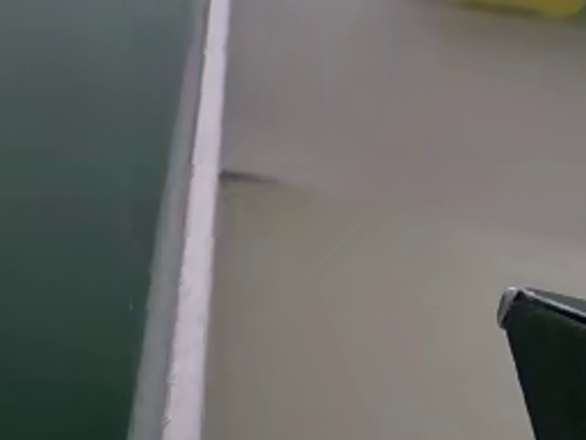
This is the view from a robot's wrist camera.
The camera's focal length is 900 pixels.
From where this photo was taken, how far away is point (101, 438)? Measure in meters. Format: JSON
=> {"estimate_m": 0.127}
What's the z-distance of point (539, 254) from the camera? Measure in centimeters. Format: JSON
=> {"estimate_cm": 29.8}
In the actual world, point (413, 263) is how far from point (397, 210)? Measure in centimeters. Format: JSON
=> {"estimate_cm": 2.6}
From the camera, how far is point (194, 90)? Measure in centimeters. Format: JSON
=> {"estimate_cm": 20.8}
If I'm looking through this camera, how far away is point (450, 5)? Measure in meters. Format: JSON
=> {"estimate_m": 0.447}
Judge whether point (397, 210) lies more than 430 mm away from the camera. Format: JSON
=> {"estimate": false}
